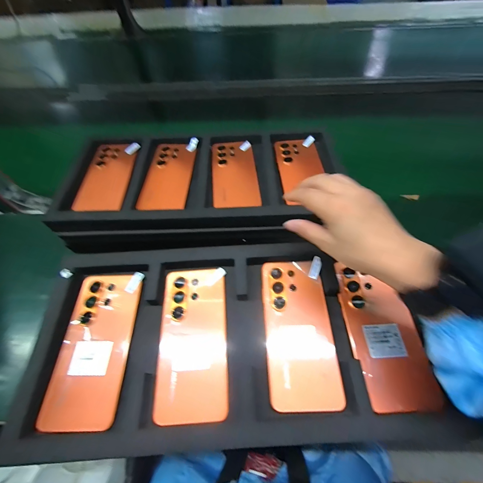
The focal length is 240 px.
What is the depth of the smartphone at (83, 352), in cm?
29.0
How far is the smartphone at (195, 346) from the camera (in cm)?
29.2
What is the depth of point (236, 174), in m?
0.433
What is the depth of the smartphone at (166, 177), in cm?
44.3
